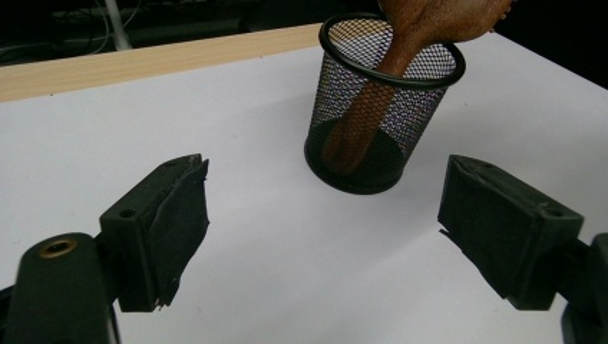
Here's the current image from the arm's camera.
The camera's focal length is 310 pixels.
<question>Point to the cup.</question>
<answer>(387, 108)</answer>
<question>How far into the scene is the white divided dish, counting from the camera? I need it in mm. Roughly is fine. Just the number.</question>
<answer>Not visible</answer>
